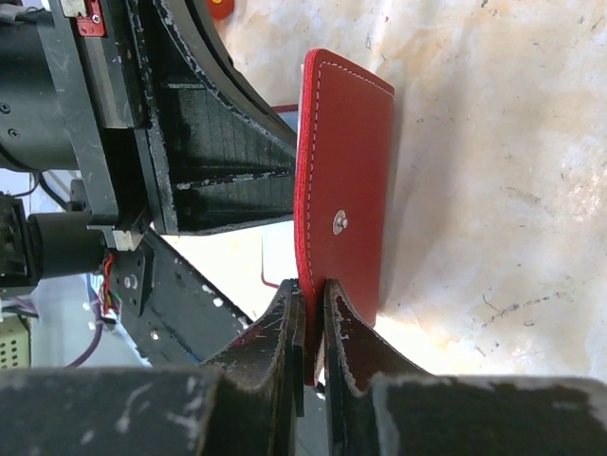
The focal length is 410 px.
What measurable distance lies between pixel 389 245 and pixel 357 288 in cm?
3.5

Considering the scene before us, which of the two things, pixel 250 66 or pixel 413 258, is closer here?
pixel 413 258

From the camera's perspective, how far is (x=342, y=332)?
9.3cm

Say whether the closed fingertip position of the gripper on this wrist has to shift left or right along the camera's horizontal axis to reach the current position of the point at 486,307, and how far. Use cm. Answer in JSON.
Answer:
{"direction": "right", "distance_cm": 6.9}

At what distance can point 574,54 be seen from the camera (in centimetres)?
13.1

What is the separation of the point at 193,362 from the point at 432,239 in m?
0.229

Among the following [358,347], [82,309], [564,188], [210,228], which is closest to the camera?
[358,347]

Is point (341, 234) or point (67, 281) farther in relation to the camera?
point (67, 281)

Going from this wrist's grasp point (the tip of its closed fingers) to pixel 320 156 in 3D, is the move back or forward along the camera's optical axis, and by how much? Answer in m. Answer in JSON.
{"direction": "back", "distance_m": 0.022}

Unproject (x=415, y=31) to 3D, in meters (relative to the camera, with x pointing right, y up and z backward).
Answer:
(0.048, 0.083, -0.171)

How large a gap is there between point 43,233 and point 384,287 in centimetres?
32.7

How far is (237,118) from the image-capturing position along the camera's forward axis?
0.162m

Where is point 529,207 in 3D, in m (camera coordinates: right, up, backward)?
(0.083, 0.007, -0.145)

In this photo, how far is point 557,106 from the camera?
136 mm

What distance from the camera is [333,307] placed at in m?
0.111

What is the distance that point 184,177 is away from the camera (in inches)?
6.67

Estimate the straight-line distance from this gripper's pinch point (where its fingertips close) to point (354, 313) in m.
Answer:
0.045

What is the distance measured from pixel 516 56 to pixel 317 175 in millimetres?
87

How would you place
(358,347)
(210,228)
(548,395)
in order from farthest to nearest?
(210,228), (358,347), (548,395)

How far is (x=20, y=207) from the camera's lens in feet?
1.226

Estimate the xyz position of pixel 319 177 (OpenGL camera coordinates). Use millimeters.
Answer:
(5, 16, -128)

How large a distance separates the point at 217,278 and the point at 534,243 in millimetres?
216

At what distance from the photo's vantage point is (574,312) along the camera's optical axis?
0.137 meters

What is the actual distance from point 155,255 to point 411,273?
0.835 feet

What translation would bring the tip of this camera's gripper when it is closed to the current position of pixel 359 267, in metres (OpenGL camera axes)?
(0.019, 0.006, -0.016)

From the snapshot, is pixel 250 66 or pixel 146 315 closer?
pixel 250 66

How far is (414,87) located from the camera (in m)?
0.174
